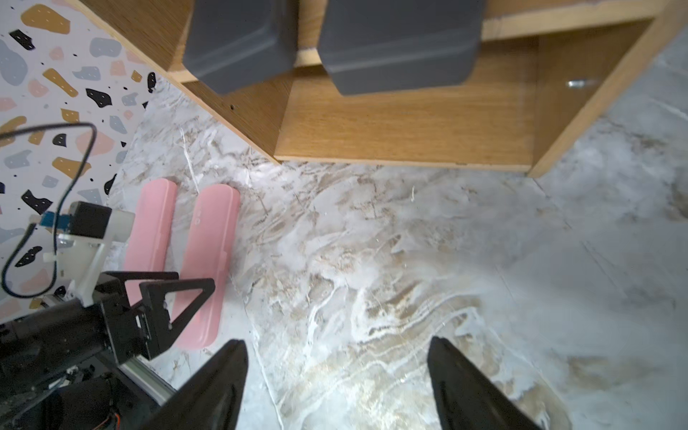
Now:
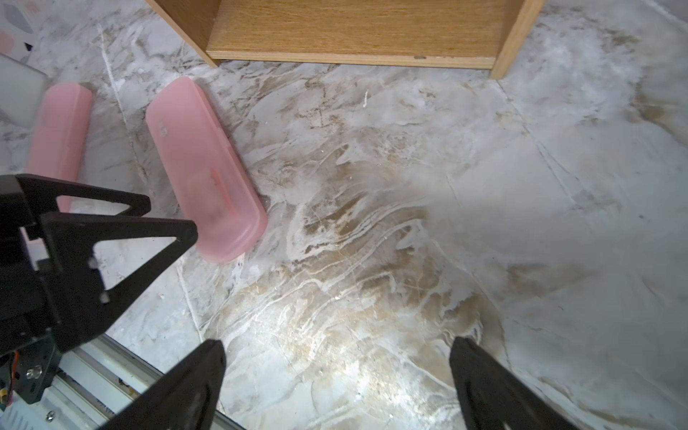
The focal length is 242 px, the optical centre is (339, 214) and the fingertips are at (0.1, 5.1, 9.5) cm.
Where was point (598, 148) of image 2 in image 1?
[643, 244]
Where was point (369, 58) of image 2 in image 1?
[415, 163]
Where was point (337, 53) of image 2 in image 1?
[387, 160]
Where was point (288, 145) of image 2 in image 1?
[346, 234]
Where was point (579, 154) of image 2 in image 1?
[624, 249]
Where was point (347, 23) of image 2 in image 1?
[393, 134]
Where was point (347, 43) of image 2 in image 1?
[395, 151]
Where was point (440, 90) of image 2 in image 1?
[481, 187]
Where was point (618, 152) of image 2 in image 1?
[663, 248]
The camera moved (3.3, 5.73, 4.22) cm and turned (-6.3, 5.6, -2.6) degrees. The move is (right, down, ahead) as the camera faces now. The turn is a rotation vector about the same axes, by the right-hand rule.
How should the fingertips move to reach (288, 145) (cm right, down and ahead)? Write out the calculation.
Match in image 1: (346, 234)
Lens distortion: small, but non-square pixels can throw off triangulation
Depth: about 25.4 cm
Right of the camera: about -5.3 cm
Down from the camera: about -6.8 cm
From the fingertips = (right, down, depth) - fingertips = (-5.3, -6.8, 25.4) - (0.1, 5.1, 9.5) = (-5.4, -11.9, 15.9) cm
Between the fingers? no
